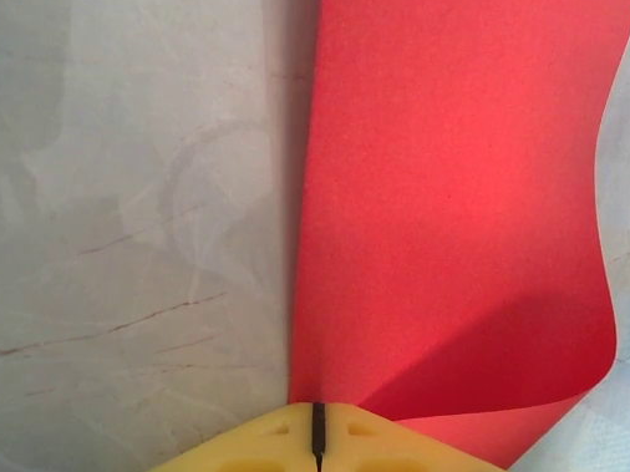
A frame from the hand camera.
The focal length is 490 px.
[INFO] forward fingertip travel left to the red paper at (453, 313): 2.3 centimetres
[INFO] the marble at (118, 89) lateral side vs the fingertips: left
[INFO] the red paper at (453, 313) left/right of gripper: right
